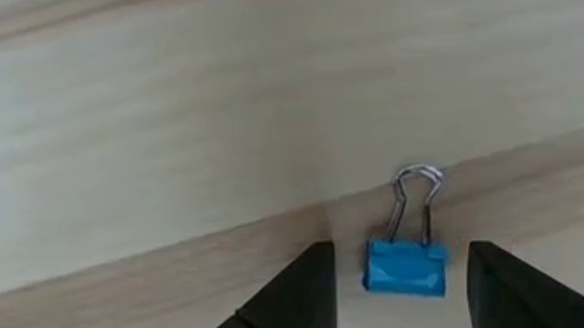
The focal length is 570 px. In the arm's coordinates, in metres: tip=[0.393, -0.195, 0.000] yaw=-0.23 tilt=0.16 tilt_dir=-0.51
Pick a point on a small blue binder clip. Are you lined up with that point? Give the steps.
Small blue binder clip: pixel (407, 267)
Going straight down, the gripper lands at: (400, 261)
Gap right in the image ≈ 0.000 m
Gap up in the image ≈ 0.000 m
Image right, in the arm's axes = (cos(yaw), sin(yaw)) = (cos(-0.23), sin(-0.23)) = (0.974, -0.228)
Image up, in the arm's axes = (-sin(yaw), cos(yaw)) = (0.228, 0.974)
Move = gap right × image right + gap up × image up = 0.000 × (0.974, -0.228) + 0.000 × (0.228, 0.974) = (0.000, 0.000) m
New position = tip + move = (0.393, -0.195) + (0.000, 0.000) = (0.393, -0.195) m
Distance to move = √(0.000² + 0.000²) = 0.000 m
Lined up (within 0.02 m)? 0.000 < 0.02, so yes
